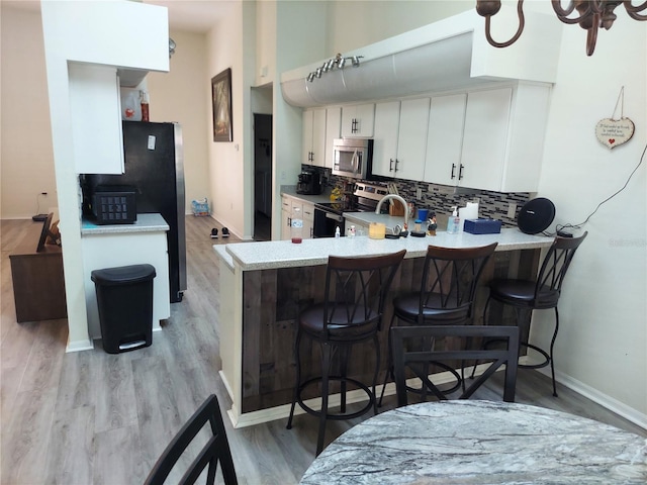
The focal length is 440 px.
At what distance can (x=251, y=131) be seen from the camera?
21.4 ft

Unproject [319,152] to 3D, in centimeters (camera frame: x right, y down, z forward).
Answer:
(-4, -112, 541)

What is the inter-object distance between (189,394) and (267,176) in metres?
4.97

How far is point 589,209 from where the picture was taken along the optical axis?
2811 millimetres

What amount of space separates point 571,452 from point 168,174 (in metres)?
3.76

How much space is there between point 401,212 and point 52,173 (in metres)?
6.69

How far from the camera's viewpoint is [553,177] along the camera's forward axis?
3029 mm

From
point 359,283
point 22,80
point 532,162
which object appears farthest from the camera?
point 22,80

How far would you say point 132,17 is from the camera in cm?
291

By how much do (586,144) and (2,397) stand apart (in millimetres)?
3942

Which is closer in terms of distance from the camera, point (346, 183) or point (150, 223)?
point (150, 223)

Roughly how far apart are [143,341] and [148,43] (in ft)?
7.05

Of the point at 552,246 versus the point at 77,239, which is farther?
the point at 77,239

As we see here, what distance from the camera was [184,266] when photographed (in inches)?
169

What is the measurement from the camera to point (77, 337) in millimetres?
3227

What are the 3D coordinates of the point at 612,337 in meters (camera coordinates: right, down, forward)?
(1.81, 0.60, 2.73)

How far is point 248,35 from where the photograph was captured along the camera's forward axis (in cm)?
624

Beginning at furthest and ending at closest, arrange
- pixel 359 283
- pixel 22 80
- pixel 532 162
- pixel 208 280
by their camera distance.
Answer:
pixel 22 80, pixel 208 280, pixel 532 162, pixel 359 283

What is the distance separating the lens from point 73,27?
9.12 feet

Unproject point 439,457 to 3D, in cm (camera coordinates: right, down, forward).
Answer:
(31, 58, 117)

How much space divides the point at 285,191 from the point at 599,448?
4.99m

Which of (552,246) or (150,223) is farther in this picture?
(150,223)

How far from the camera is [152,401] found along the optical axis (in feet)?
8.64
